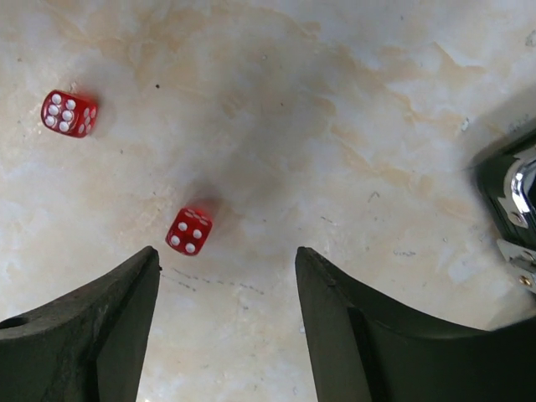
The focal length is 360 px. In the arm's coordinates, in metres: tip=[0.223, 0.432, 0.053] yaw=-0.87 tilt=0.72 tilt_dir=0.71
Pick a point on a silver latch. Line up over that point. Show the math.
Silver latch: pixel (528, 265)
Going straight down, the gripper lands at: (231, 233)
Error right in the picture ≈ 0.131 m
Error up in the picture ≈ -0.007 m
Picture right, in the arm's axes = (cos(yaw), sin(yaw)) = (cos(-0.87), sin(-0.87)) = (0.645, -0.764)
Picture up, in the arm's axes = (-sin(yaw), cos(yaw)) = (0.764, 0.645)
Move = error right * picture right + error up * picture up = 0.131 * (0.645, -0.764) + (-0.007) * (0.764, 0.645) = (0.079, -0.105) m
New position = tip + move = (0.223, 0.432) + (0.079, -0.105) = (0.302, 0.327) m
Length of the move = sqrt(0.079^2 + (-0.105)^2) = 0.131 m
Already lined up (within 0.02 m)? 0.131 >= 0.02, so no
